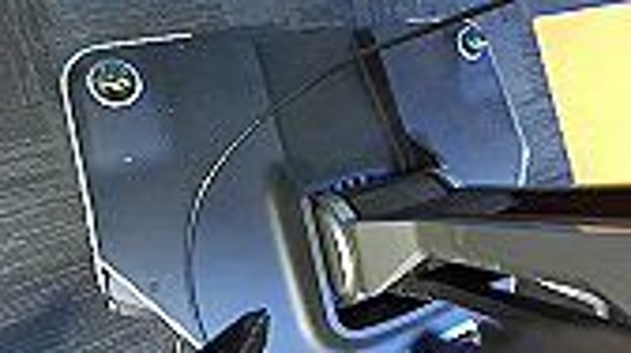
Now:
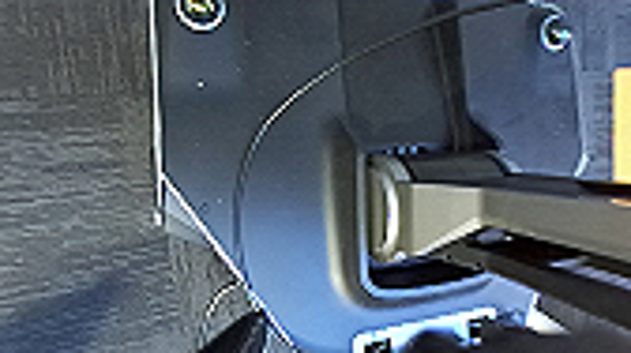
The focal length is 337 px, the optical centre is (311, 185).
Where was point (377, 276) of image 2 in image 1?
[346, 316]
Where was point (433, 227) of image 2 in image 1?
[383, 264]
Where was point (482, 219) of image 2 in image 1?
[421, 252]
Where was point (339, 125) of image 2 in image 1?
[279, 172]
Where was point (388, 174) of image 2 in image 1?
[333, 215]
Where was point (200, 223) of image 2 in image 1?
[152, 304]
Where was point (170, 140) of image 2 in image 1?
[105, 224]
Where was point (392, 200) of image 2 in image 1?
[341, 242]
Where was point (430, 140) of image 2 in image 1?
[376, 166]
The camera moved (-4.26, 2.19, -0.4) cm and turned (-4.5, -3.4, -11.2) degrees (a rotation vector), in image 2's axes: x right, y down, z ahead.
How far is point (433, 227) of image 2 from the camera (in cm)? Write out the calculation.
Same point in image 1: (383, 264)
Lens distortion: small
Corrected for the turn = (383, 264) rotated by (4.5, 3.4, 11.2) degrees = (388, 252)
Parallax in x = 388 - 433 = -45 px
Pixels from centre = 388 - 311 = 77 px
Depth = (focal length * move right - pixels from centre * move ahead) / parallax = (337 * (-4.26) - 77 * (-0.4)) / (-45) = (-1435.62 - (-30.8)) / (-45) = -1404.82 / (-45) = 31.2 cm
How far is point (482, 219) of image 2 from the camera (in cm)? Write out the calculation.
Same point in image 1: (421, 252)
Lens distortion: small
Corrected for the turn = (421, 252) rotated by (4.5, 3.4, 11.2) degrees = (429, 248)
Parallax in x = 429 - 482 = -53 px
Pixels from centre = 429 - 311 = 118 px
Depth = (focal length * move right - pixels from centre * move ahead) / parallax = (337 * (-4.26) - 118 * (-0.4)) / (-53) = (-1435.62 - (-47.2)) / (-53) = -1388.42 / (-53) = 26.2 cm
